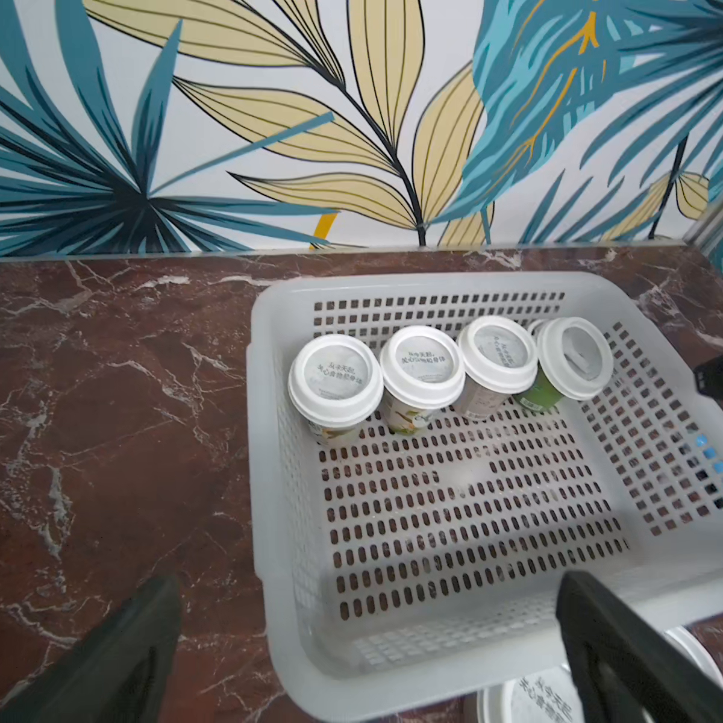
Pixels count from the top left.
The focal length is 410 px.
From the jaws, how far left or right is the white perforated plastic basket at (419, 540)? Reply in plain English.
That's 4.1cm to the right.
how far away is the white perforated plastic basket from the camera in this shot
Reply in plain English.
Its depth is about 32.3cm.
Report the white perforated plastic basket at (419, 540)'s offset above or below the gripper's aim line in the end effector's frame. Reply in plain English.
It's 17.8cm down in the gripper's frame.
